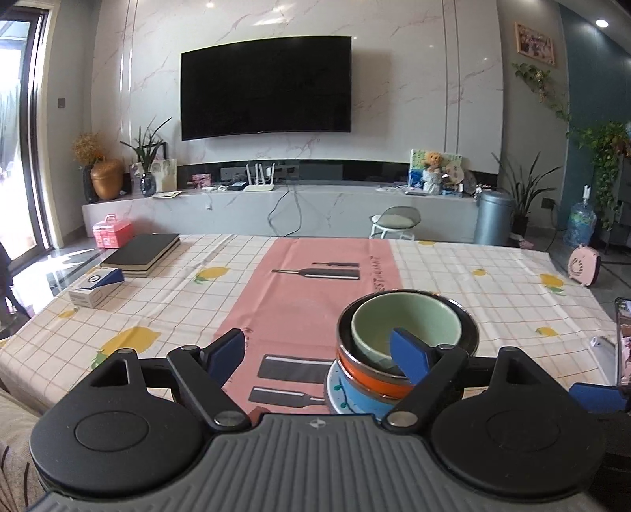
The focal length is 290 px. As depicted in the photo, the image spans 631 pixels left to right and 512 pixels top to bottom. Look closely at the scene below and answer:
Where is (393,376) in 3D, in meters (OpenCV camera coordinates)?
(0.054, 0.080, 0.191)

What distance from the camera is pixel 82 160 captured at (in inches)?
68.63

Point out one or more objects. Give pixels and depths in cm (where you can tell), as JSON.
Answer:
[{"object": "green bowl", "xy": [406, 327]}, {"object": "black book", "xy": [142, 254], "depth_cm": 60.4}]

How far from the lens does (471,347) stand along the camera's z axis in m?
0.196

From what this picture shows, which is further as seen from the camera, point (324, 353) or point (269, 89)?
point (269, 89)

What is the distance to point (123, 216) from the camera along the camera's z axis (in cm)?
190.7

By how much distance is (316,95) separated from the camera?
1662mm

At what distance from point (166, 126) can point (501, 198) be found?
238.3 centimetres

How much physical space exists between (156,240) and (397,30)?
6.520 feet

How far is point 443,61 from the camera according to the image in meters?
1.559

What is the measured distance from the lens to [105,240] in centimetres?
175.1

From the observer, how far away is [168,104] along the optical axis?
1.785 meters

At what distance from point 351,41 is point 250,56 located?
0.678 metres

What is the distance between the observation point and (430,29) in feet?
4.783

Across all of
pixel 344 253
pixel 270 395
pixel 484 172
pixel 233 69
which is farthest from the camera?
pixel 484 172

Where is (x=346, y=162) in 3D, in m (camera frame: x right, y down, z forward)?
(0.210, -0.697, 1.956)

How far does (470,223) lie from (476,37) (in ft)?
4.704

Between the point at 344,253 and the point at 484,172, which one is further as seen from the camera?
the point at 484,172
